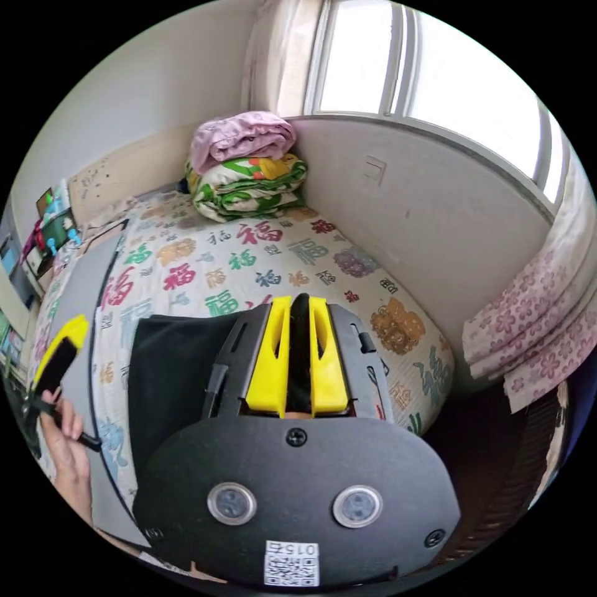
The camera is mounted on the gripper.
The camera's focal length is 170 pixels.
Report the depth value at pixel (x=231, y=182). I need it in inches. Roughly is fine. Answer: 40 inches
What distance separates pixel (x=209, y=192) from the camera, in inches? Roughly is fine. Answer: 38 inches
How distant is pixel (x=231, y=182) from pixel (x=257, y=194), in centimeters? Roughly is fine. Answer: 22 centimeters
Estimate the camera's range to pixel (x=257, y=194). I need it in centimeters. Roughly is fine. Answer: 117 centimeters
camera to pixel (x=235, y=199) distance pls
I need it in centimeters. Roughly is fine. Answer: 109 centimeters
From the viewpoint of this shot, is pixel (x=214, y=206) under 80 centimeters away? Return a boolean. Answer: False
